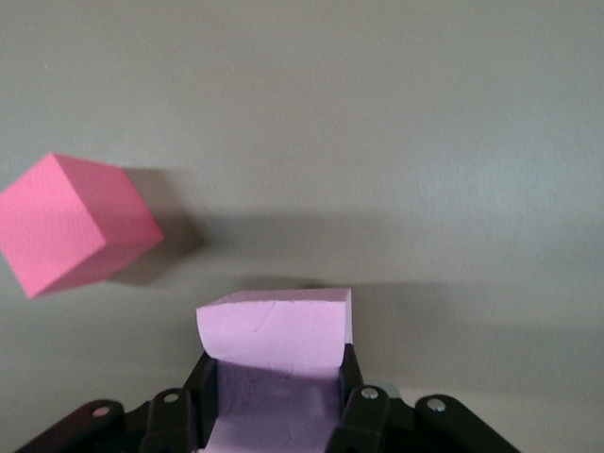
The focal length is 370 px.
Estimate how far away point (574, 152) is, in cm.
20.8
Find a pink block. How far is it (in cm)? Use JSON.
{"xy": [76, 221], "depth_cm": 20.3}
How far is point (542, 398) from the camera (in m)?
0.216
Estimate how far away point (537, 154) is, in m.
0.211
